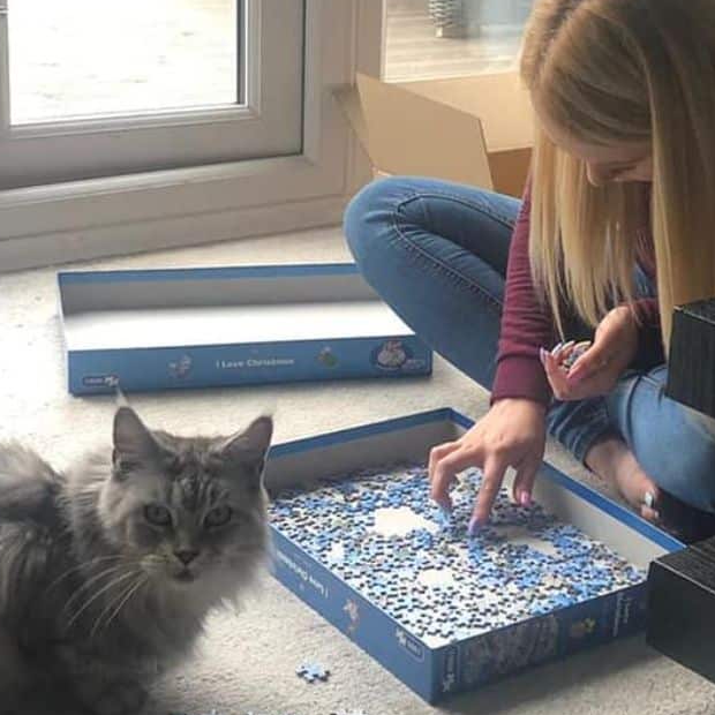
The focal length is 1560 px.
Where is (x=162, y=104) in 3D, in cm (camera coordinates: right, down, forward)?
(-36, -47, 290)

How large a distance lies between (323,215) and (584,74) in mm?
1607

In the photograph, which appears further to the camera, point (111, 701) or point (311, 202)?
point (311, 202)

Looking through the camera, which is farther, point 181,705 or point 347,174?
point 347,174

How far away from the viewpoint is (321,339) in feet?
7.41

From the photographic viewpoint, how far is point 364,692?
1545mm

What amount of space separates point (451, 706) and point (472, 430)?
384 mm

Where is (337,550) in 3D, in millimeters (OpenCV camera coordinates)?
(-22, 213, 1732)

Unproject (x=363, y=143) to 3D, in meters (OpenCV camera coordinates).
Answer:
(0.01, -0.40, 2.90)

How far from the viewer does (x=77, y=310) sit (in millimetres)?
2402

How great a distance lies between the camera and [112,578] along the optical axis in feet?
4.57

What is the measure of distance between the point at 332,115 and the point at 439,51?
0.31 meters

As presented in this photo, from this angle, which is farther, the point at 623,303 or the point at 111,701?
the point at 623,303

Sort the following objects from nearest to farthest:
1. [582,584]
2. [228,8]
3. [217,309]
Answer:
[582,584] < [217,309] < [228,8]

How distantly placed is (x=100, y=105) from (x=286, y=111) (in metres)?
0.37

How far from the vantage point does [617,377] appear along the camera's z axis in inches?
70.6

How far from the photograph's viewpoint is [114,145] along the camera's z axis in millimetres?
2837

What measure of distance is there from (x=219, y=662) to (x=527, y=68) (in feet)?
2.20

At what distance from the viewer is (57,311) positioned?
252cm

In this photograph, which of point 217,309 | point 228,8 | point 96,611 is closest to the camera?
point 96,611

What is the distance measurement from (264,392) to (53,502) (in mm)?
827

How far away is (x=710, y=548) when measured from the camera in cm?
150

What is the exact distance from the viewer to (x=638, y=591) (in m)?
1.63
